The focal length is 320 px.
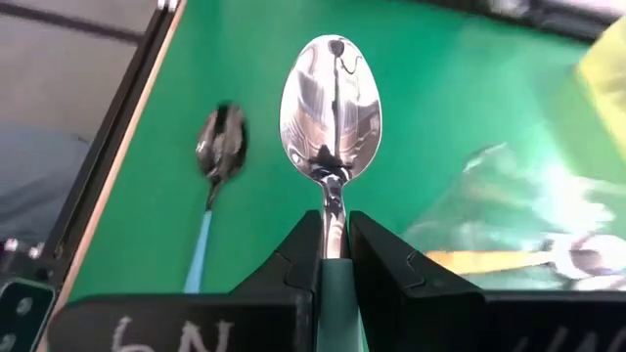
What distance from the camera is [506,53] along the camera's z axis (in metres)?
0.424

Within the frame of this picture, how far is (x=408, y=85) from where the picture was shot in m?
0.356

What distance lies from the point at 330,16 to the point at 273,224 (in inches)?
10.64

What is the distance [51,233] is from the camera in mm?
217

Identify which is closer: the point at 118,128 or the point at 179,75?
the point at 118,128

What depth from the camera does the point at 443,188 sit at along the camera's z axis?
0.987 ft

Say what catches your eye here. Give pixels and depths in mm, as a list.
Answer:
- teal handle [338, 303]: 86 mm

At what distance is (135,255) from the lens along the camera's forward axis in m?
0.221

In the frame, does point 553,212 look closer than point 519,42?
Yes

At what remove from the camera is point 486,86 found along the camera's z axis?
0.384 m

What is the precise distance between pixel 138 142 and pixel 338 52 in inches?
8.19

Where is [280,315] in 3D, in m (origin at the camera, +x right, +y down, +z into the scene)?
(-0.003, 0.015, 0.034)

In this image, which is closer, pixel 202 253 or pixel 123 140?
pixel 202 253

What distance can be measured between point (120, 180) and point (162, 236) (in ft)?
0.186

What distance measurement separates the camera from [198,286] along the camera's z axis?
0.218 meters

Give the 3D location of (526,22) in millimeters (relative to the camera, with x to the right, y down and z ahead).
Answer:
(310, -217, 454)

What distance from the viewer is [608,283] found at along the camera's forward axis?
260 millimetres

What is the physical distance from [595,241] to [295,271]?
0.340m
